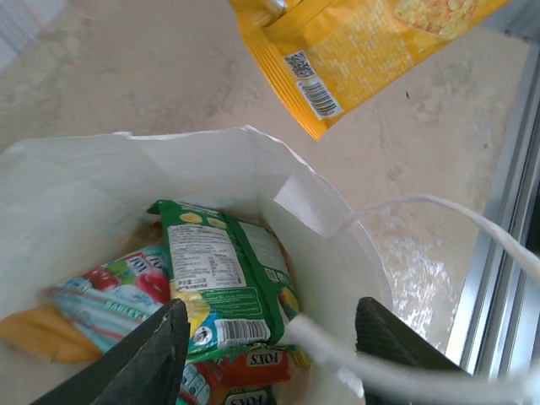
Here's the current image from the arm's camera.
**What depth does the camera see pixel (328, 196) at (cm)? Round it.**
Pixel (328, 196) sits about 16 centimetres away.

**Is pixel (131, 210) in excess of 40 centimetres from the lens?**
No.

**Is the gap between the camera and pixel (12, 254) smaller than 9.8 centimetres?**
No.

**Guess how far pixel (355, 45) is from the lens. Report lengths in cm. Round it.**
The depth is 17 centimetres.

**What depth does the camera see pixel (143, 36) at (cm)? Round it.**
Close to 51 centimetres.

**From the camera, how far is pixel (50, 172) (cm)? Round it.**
Looks like 18 centimetres.

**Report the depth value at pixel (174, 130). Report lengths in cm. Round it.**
Roughly 45 centimetres from the viewpoint.

